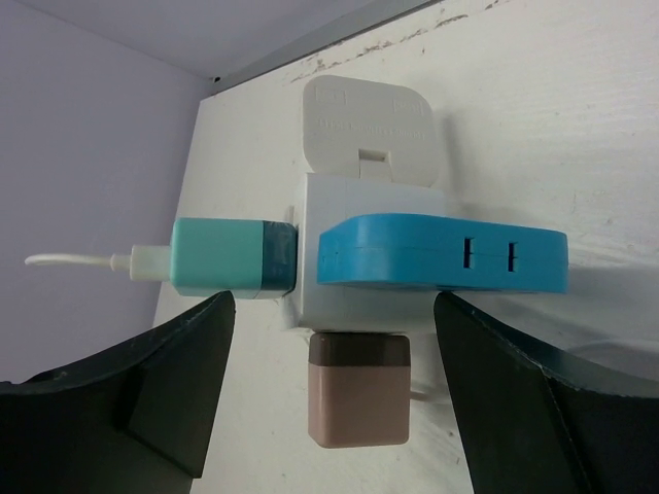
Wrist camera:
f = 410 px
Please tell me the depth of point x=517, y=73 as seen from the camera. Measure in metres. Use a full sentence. In this image, the depth of point x=517, y=73 is roughly 0.180 meters.
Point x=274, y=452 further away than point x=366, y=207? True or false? true
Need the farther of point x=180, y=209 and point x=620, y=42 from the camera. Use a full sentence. Comparing point x=180, y=209 with point x=620, y=42, the object at greater depth is point x=180, y=209.
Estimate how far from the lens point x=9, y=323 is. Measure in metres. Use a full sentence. The range from the camera to point x=9, y=323 is 0.635 meters.
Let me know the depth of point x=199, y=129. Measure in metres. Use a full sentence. Looking through the camera, point x=199, y=129 is about 0.659 meters away.
